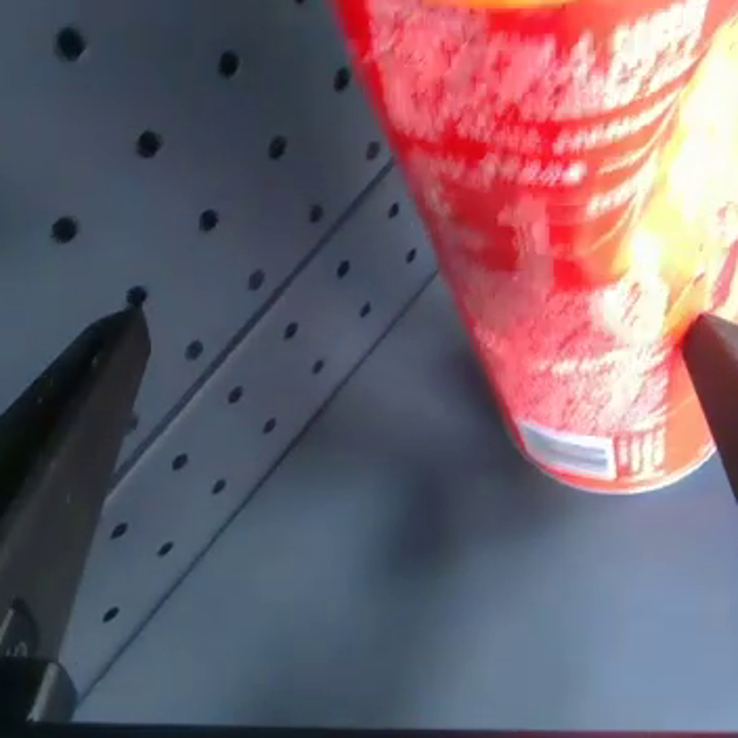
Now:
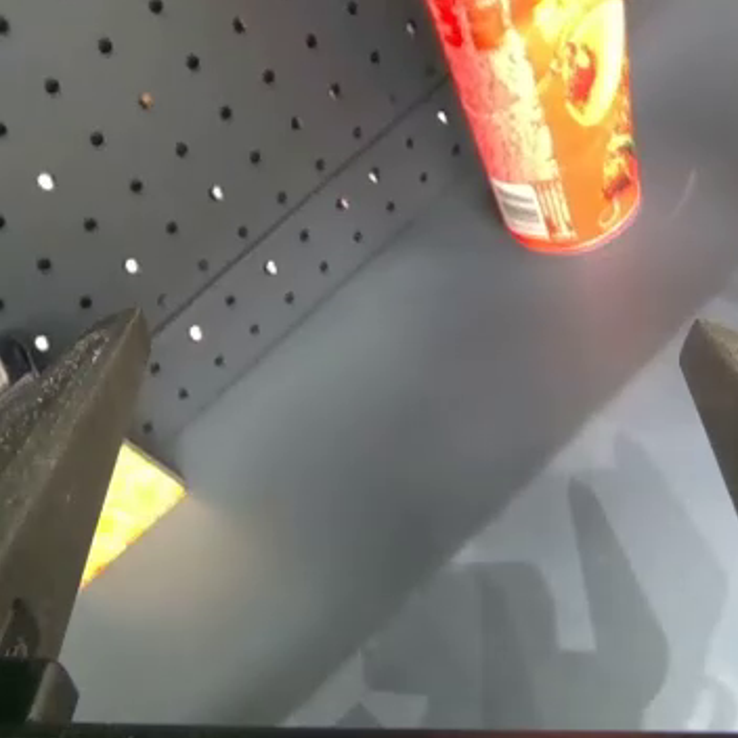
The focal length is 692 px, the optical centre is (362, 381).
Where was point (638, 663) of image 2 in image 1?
out of view
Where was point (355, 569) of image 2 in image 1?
out of view
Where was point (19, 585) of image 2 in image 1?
on the gripper
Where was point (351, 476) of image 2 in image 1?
out of view
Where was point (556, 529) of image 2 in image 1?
out of view
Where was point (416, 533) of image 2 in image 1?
out of view
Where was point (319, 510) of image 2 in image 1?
out of view
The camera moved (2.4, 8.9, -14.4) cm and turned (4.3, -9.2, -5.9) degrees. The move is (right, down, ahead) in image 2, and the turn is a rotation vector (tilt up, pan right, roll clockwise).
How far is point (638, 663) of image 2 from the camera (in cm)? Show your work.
Same point in image 1: out of view, so can't triangulate
Depth ≈ 22.2 cm
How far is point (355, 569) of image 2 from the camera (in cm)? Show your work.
Same point in image 1: out of view, so can't triangulate
Depth ≈ 27.7 cm
